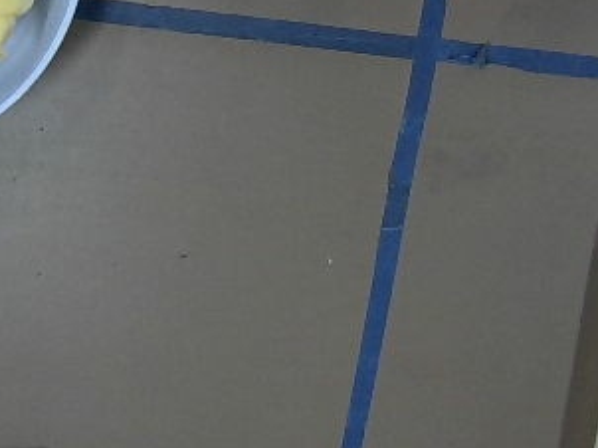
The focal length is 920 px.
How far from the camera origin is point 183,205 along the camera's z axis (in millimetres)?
414

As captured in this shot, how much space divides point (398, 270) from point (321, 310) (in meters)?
0.041

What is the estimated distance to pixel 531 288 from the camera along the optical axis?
43.8 cm

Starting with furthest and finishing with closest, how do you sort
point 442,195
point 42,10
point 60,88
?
point 442,195 > point 60,88 > point 42,10

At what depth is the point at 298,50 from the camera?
15.26 inches

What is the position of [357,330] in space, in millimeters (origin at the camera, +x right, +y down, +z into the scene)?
(27, 50, 443)

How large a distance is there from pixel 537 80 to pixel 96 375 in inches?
9.70

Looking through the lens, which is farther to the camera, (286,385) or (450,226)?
(286,385)

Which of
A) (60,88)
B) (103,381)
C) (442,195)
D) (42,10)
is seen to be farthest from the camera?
(103,381)

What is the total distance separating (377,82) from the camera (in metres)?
0.395

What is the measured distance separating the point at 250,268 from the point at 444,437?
5.21 inches

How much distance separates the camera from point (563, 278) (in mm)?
437

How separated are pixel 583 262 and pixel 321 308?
12.2cm

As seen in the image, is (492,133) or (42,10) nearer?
(42,10)

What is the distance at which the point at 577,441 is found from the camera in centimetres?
47.2

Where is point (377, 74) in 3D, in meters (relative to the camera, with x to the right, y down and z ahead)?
(0.034, -0.064, 0.393)

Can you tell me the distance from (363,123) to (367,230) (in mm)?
51

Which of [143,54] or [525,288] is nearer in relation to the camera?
[143,54]

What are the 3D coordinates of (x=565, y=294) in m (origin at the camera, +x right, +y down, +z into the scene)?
(0.124, 0.032, 0.440)

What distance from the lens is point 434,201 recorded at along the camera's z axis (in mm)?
418

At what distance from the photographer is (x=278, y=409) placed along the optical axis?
1.503ft

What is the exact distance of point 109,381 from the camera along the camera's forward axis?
1.470 ft

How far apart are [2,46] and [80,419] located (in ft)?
0.643
